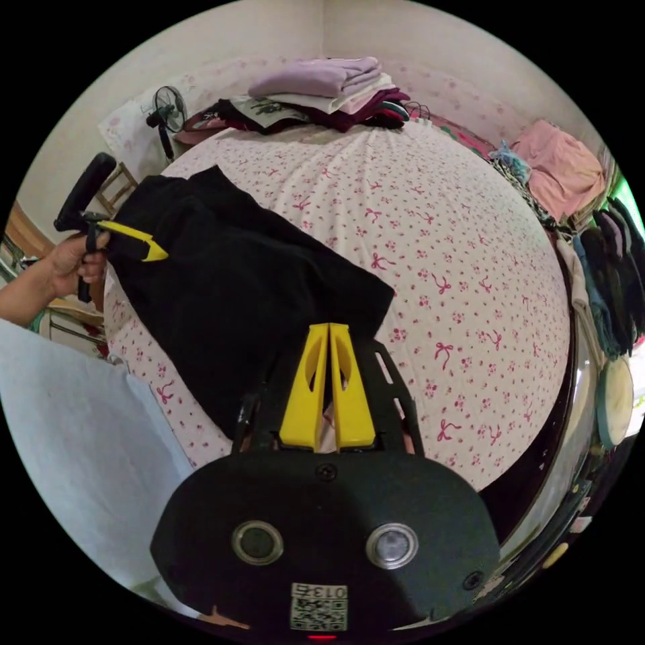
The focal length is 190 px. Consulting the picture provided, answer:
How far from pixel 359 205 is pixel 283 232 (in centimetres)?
13.4

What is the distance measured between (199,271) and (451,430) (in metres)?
0.353

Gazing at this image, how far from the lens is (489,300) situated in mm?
214

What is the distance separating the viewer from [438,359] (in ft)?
0.623

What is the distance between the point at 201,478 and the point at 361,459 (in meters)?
0.050

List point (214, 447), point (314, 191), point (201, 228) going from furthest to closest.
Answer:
point (314, 191) > point (201, 228) > point (214, 447)

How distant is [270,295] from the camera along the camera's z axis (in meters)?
0.193

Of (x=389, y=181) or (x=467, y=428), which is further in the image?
(x=389, y=181)

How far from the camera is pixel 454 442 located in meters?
0.163

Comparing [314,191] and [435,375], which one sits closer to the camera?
[435,375]

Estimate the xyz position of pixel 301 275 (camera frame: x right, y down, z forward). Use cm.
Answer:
(-2.4, -5.4, 19.3)

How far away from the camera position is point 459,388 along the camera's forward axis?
18.0cm

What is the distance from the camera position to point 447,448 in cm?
16.1

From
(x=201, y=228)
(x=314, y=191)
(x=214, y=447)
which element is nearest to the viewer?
(x=214, y=447)

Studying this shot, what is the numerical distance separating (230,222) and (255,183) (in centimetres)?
12.7

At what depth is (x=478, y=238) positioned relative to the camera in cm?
25.1

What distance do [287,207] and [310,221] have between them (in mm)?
50

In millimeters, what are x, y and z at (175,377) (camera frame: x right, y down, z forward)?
(-178, 60, 182)

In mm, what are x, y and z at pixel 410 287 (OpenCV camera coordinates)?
(106, -49, 214)

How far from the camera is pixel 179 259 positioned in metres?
0.205

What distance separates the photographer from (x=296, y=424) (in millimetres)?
64

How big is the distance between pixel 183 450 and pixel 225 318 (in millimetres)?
169

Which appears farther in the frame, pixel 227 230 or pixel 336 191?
pixel 336 191
